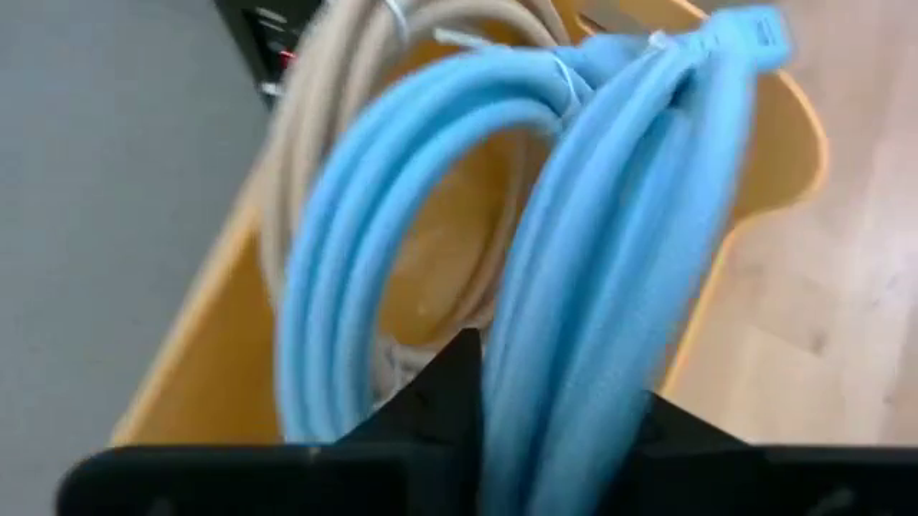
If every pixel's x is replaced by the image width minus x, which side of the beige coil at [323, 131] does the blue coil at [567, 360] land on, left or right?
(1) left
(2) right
(1) left
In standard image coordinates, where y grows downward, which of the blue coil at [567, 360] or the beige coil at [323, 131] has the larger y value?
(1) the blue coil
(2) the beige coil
(1) the blue coil
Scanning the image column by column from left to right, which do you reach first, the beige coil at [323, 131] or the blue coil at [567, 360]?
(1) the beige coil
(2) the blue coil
(1) the beige coil
